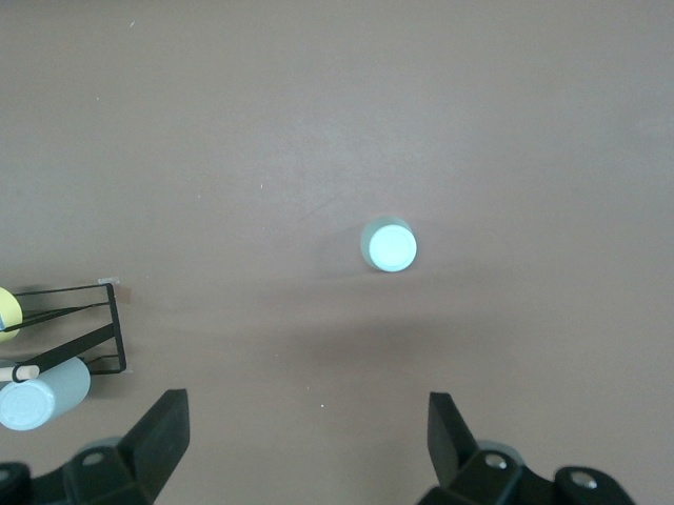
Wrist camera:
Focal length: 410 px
The gripper is lined up with the light blue cup @ (32, 402) once it moves 32.5 centimeters left and 13.5 centimeters down.
The depth of the light blue cup @ (32, 402) is 44.4 centimeters.
